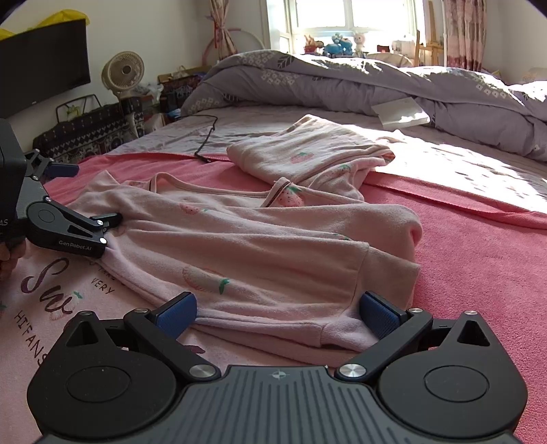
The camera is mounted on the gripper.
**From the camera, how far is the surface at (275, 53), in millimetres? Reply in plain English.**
The surface at (275, 53) appears at a camera distance of 789 millimetres.

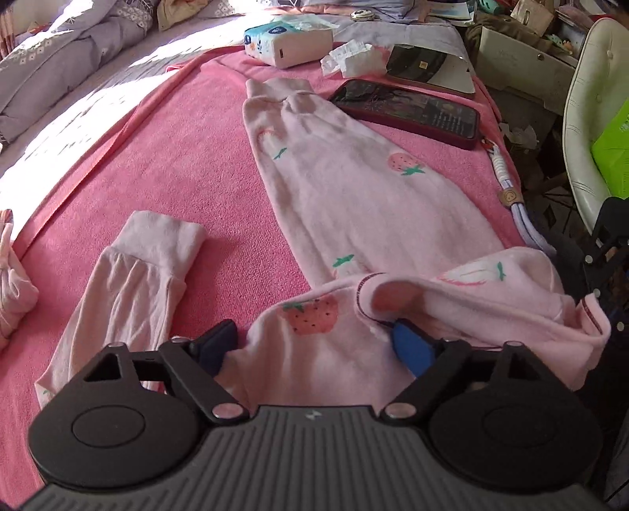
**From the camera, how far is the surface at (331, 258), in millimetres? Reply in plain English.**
The surface at (331, 258) appears at a camera distance of 182 millimetres.

